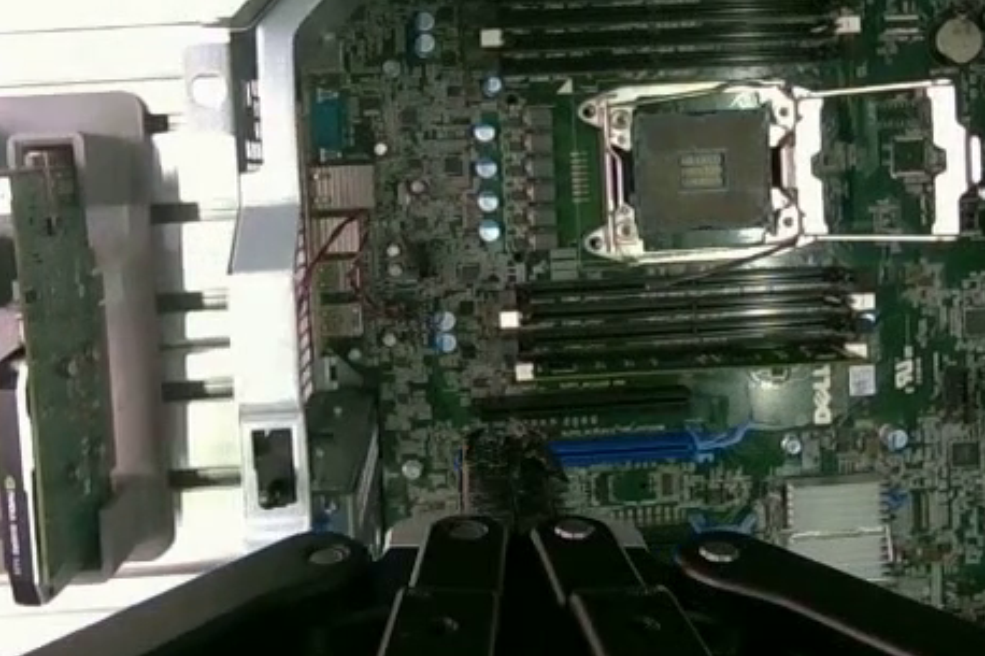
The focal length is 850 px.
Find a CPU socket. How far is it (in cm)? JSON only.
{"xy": [712, 162], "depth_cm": 35.8}
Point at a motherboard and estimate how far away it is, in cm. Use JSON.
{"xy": [665, 226], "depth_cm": 35.8}
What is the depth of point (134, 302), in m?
0.370
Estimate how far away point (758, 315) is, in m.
0.360
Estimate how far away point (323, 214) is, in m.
0.328
